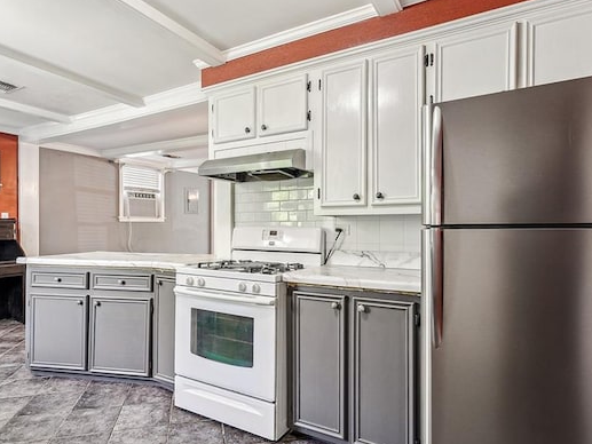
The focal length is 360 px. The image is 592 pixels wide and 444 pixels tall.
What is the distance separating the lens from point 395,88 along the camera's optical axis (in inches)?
86.7

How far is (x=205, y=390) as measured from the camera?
2286mm

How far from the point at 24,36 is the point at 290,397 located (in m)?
3.07

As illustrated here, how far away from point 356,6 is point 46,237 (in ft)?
17.2

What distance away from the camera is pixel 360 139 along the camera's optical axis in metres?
2.32

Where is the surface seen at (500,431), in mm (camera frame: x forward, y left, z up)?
(1196, -661, -678)

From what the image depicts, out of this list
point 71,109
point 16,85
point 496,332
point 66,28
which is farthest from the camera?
point 71,109

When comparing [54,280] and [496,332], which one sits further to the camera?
[54,280]

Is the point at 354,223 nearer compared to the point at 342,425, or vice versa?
the point at 342,425

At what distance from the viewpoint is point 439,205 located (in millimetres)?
1289

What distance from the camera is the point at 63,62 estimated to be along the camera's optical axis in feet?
9.76

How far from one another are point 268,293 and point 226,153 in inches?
51.5

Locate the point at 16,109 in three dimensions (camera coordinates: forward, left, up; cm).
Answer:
(392, 308, 124)

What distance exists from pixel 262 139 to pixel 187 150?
3.46m

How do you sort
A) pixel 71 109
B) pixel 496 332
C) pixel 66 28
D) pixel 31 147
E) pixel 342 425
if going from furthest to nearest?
1. pixel 31 147
2. pixel 71 109
3. pixel 66 28
4. pixel 342 425
5. pixel 496 332

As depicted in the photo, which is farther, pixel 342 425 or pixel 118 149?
pixel 118 149

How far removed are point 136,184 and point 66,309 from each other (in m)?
4.10

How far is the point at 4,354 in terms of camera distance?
137 inches

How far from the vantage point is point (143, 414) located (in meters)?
2.34

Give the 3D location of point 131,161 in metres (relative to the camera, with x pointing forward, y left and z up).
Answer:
(6.43, 2.95, 1.08)

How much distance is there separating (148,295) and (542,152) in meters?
2.53

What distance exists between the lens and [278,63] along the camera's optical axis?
2.64 meters

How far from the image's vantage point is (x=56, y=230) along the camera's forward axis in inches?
211
